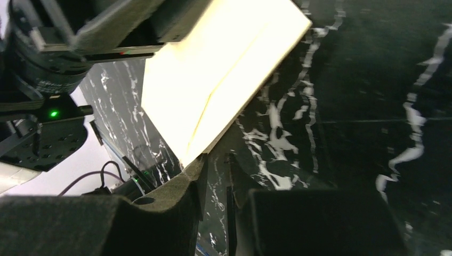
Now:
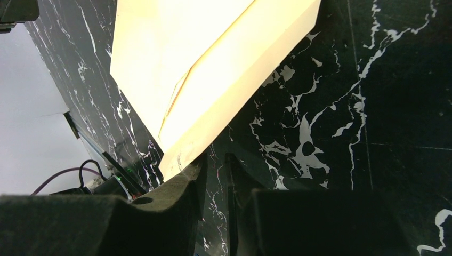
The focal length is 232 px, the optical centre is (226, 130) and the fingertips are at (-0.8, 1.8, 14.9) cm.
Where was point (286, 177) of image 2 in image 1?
[267, 161]
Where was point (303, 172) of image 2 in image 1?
[278, 155]
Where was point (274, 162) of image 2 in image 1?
[255, 149]
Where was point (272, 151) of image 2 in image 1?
[253, 138]
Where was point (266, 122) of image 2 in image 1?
[246, 112]
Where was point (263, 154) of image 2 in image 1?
[246, 142]
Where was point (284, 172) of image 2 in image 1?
[265, 156]
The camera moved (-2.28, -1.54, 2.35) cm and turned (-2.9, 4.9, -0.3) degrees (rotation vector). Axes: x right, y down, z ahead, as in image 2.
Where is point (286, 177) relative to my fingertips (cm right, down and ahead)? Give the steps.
In image 1: (267, 161)
Lens distortion: small
Without the rotation = (267, 161) rotated by (2.9, -4.9, 0.3) degrees = (246, 149)
Disparity in x = 246 − 286 = -40 px
Pixels from centre = 246 − 226 = 20 px
Depth = (focal length × move right − pixels from centre × move ahead) ÷ disparity = (232 × (-2.28) − 20 × 2.35) ÷ (-40) = (-528.96 − 47) ÷ (-40) = -575.96 ÷ (-40) = 14.4 cm
Right of the camera = (x − centre x) × depth ÷ focal length = (286 − 226) × 14.4 ÷ 232 = 3.7 cm
Down from the camera = (y − centre y) × depth ÷ focal length = (177 − 130) × 14.4 ÷ 232 = 2.9 cm
From the fingertips = (right, down, depth) − fingertips = (3.7, 2.9, 14.4) − (-0.8, 1.8, 14.9) = (4.5, 1.1, -0.5) cm
Would closing now pinch that exact spot? maybe
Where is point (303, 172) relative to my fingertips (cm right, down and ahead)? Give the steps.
In image 1: (278, 155)
Lens distortion: small
Without the rotation = (278, 155) rotated by (2.9, -4.9, 0.3) degrees = (257, 143)
Disparity in x = 257 − 303 = -46 px
Pixels from centre = 257 − 226 = 31 px
Depth = (focal length × move right − pixels from centre × move ahead) ÷ disparity = (232 × (-2.28) − 31 × 2.35) ÷ (-46) = (-528.96 − 72.85) ÷ (-46) = -601.81 ÷ (-46) = 13.1 cm
Right of the camera = (x − centre x) × depth ÷ focal length = (303 − 226) × 13.1 ÷ 232 = 4.3 cm
Down from the camera = (y − centre y) × depth ÷ focal length = (172 − 130) × 13.1 ÷ 232 = 2.4 cm
From the fingertips = (right, down, depth) − fingertips = (4.3, 2.4, 13.1) − (-0.8, 1.8, 14.9) = (5.1, 0.6, -1.8) cm
Would closing now pinch that exact spot? no
